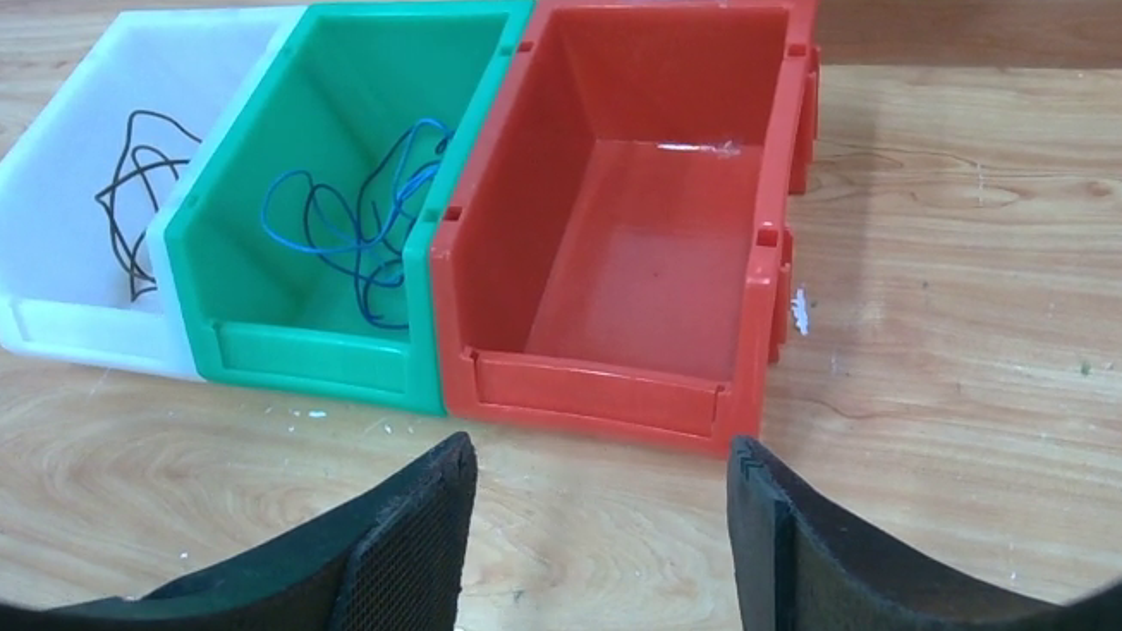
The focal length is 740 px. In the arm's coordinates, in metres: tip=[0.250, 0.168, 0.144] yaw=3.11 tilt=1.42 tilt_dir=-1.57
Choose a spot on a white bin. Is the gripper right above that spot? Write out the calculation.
White bin: pixel (176, 62)
Spot straight below the gripper: (691, 609)
Offset right in the image ≈ -0.263 m
Offset up in the image ≈ 0.285 m
Image right, in the arm's axes = (cos(yaw), sin(yaw)) = (cos(3.11), sin(3.11)) = (-1.000, 0.032)
Image up, in the arm's axes = (-sin(yaw), cos(yaw)) = (-0.032, -1.000)
Move = offset right × image right + offset up × image up = -0.263 × (-1.000, 0.032) + 0.285 × (-0.032, -1.000) = (0.254, -0.293) m
Goal = tip + move = (0.250, 0.168) + (0.254, -0.293) = (0.504, -0.125) m
Length of the move = √(0.254² + (-0.293)²) = 0.388 m
Lined up (within 0.02 m)? 0.388 ≥ 0.02, so no
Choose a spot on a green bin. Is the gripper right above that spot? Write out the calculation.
Green bin: pixel (384, 66)
Spot straight below the gripper: (691, 609)
Offset right in the image ≈ -0.135 m
Offset up in the image ≈ 0.252 m
Image right, in the arm's axes = (cos(yaw), sin(yaw)) = (cos(3.11), sin(3.11)) = (-1.000, 0.032)
Image up, in the arm's axes = (-sin(yaw), cos(yaw)) = (-0.032, -1.000)
Move = offset right × image right + offset up × image up = -0.135 × (-1.000, 0.032) + 0.252 × (-0.032, -1.000) = (0.127, -0.256) m
Goal = tip + move = (0.250, 0.168) + (0.127, -0.256) = (0.377, -0.088) m
Length of the move = √(0.127² + (-0.256)²) = 0.286 m
Lined up (within 0.02 m)? 0.286 ≥ 0.02, so no
